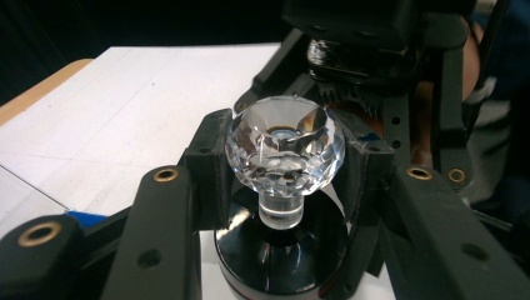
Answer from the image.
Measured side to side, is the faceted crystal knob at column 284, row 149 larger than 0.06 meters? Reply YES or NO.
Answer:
NO
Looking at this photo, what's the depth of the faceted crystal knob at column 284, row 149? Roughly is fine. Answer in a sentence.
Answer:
The faceted crystal knob at column 284, row 149 appears at a camera distance of 8 centimeters.
